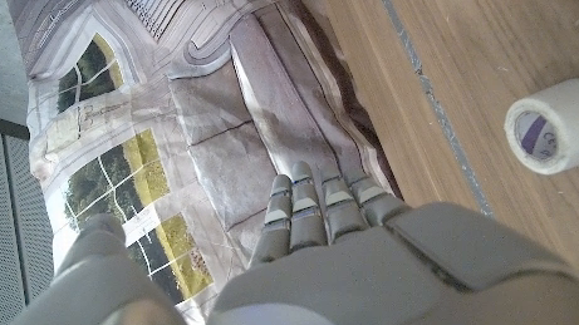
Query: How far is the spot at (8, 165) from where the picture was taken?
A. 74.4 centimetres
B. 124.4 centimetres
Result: B. 124.4 centimetres
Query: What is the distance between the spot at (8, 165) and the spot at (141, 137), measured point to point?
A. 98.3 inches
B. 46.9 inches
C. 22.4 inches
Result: B. 46.9 inches
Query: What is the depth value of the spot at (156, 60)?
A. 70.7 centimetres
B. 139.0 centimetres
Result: A. 70.7 centimetres
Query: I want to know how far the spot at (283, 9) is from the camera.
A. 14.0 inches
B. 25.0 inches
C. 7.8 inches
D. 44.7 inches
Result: B. 25.0 inches
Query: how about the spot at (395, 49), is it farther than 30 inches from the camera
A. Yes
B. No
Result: B. No
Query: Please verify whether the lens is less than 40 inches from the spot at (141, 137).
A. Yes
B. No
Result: A. Yes
